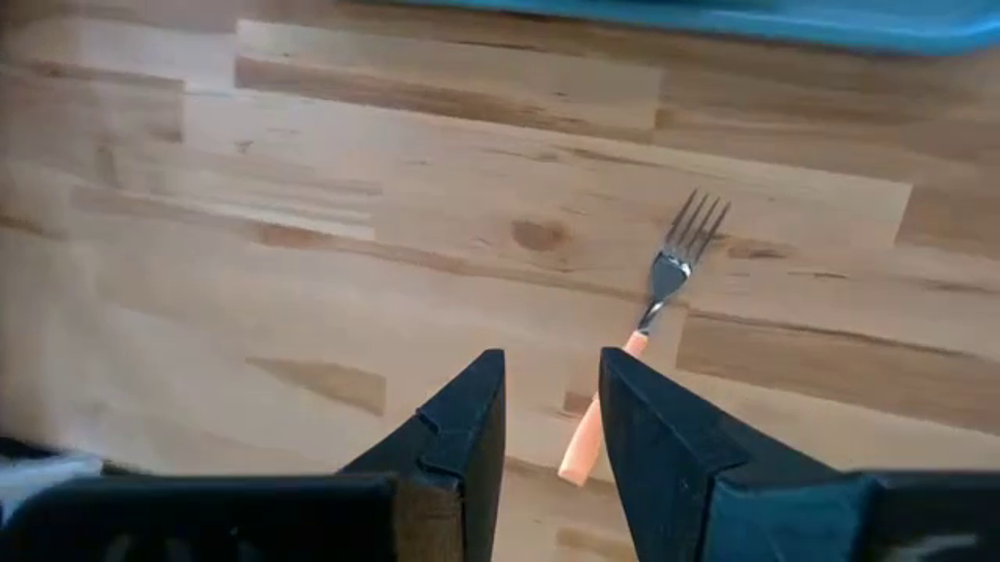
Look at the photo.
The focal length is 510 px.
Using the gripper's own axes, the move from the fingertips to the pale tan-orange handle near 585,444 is 38 mm to the right, 158 mm down and 176 mm forward.
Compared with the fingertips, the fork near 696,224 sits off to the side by 100 mm to the right.
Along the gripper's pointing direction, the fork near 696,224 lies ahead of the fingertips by 199 mm.
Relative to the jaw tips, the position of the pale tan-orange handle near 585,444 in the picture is lower.
